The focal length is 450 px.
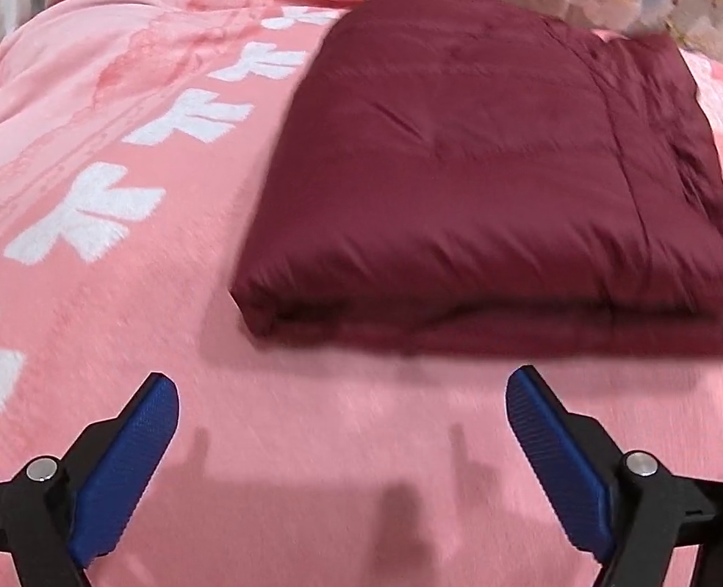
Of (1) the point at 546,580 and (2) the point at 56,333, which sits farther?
(2) the point at 56,333

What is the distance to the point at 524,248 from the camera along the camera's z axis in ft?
0.457

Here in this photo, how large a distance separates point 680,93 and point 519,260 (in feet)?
0.551

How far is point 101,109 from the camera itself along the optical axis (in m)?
0.378

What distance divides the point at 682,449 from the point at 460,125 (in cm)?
16.5

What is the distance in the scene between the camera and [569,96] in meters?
0.180

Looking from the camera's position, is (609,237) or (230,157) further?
(230,157)

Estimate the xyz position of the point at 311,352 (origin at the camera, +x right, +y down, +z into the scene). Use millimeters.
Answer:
(-21, 25, 186)

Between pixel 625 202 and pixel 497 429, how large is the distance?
9.6cm

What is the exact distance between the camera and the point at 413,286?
0.496 ft

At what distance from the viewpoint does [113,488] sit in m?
0.074

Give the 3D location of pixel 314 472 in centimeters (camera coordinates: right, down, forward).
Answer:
(-1.6, 6.3, 15.0)

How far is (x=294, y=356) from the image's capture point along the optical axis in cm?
18.5

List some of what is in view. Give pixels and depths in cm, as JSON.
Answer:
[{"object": "maroon quilted jacket", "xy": [486, 181], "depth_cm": 15.2}]

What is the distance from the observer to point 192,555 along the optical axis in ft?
0.408

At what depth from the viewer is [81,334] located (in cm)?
18.5

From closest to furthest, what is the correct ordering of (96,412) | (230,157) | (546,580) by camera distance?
(546,580) < (96,412) < (230,157)

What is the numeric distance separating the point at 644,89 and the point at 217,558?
0.290m
